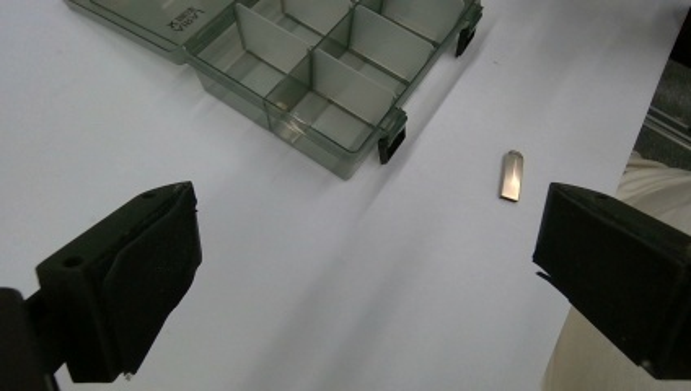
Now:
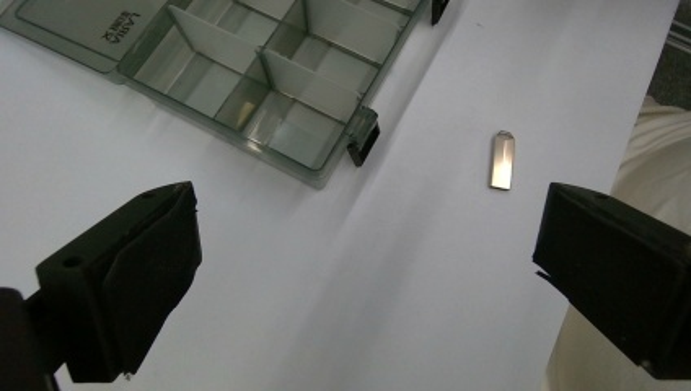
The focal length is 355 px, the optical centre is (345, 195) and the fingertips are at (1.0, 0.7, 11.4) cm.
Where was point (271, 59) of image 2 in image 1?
[319, 58]
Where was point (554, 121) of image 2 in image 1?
[559, 148]
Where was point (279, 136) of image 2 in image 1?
[318, 124]
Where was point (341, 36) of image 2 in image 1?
[377, 53]
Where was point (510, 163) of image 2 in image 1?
[518, 178]
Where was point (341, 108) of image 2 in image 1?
[373, 111]
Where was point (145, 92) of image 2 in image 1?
[205, 70]
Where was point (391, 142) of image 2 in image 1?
[413, 149]
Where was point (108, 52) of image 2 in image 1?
[171, 38]
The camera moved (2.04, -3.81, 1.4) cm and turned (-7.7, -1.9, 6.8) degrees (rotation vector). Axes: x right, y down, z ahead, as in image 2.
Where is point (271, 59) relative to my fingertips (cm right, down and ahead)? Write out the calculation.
Same point in image 1: (319, 58)
Lens distortion: small
With the camera's turn undone = (319, 58) rotated by (7.7, 1.9, -6.8) degrees = (310, 4)
Disparity in y = 4 − 59 = -55 px
Pixels from centre = 4 − 195 = -191 px
Depth = (focal length × move down − pixels from centre × move ahead) ÷ disparity = (355 × (-3.81) − (-191) × 1.4) ÷ (-55) = (-1352.55 − (-267.4)) ÷ (-55) = -1085.15 ÷ (-55) = 19.7 cm
Right of the camera = (x − centre x) × depth ÷ focal length = (271 − 345) × 19.7 ÷ 355 = -4.1 cm
Down from the camera = (y − centre y) × depth ÷ focal length = (59 − 195) × 19.7 ÷ 355 = -7.5 cm
Offset = (right, down, depth) − fingertips = (-4.1, -7.5, 19.7) − (1.0, 0.7, 11.4) = (-5.1, -8.2, 8.3) cm
Would closing now pinch that exact spot? no
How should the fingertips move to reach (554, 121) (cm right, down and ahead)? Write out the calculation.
Same point in image 1: (559, 148)
Lens distortion: small
With the camera's turn undone = (559, 148) rotated by (7.7, 1.9, -6.8) degrees = (572, 69)
Disparity in y = 69 − 121 = -52 px
Pixels from centre = 69 − 195 = -126 px
Depth = (focal length × move down − pixels from centre × move ahead) ÷ disparity = (355 × (-3.81) − (-126) × 1.4) ÷ (-52) = (-1352.55 − (-176.4)) ÷ (-52) = -1176.15 ÷ (-52) = 22.6 cm
Right of the camera ≈ 13.5 cm
Down from the camera ≈ -4.8 cm
Offset = (right, down, depth) − fingertips = (13.5, -4.8, 22.6) − (1.0, 0.7, 11.4) = (12.5, -5.5, 11.2) cm
Would closing now pinch that exact spot? no
